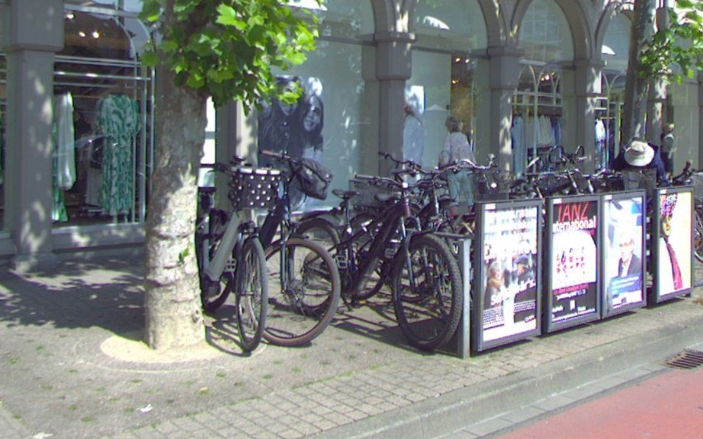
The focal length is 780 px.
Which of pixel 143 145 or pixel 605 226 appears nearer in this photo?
pixel 605 226

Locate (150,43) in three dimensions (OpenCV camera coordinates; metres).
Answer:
(-1.24, -1.05, 4.74)

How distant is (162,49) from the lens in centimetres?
458

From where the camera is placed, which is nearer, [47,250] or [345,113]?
[47,250]

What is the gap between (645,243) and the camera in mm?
6410

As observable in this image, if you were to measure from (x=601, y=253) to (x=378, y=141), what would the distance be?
542 centimetres

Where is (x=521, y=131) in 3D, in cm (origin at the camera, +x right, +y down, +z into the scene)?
(319, -160, 1452)

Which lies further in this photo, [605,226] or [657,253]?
[657,253]

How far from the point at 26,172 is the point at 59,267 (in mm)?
957

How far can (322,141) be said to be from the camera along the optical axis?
1139cm

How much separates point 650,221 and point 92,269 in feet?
17.0

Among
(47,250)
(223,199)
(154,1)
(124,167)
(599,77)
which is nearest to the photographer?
(154,1)

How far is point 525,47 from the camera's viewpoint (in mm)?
14949

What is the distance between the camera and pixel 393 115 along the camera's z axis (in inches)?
426

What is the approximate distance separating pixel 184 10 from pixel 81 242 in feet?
14.4

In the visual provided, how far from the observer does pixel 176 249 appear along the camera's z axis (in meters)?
5.25

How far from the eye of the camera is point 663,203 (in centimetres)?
653

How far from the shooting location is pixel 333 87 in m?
11.8

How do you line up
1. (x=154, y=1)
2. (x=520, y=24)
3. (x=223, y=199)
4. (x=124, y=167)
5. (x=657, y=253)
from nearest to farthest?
(x=154, y=1), (x=657, y=253), (x=223, y=199), (x=124, y=167), (x=520, y=24)

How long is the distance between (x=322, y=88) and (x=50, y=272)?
16.5ft

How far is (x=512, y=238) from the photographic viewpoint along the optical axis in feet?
17.4

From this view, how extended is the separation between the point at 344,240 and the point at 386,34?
17.5 feet

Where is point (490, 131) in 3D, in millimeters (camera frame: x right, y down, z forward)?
(2266, -1395, 12619)
